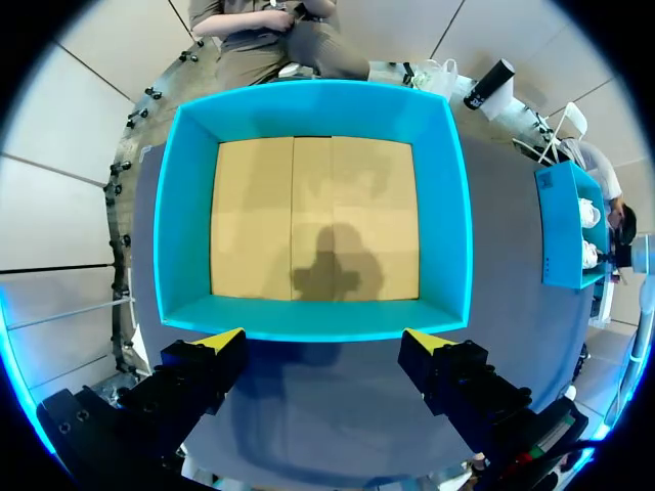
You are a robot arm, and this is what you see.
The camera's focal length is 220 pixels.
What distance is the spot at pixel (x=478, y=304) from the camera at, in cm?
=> 34.5
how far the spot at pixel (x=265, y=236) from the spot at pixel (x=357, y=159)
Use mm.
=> 199
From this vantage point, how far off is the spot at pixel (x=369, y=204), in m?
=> 0.339
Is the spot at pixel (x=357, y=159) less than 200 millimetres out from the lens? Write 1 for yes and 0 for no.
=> 0
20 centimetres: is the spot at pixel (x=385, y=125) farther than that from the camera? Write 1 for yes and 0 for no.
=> 1
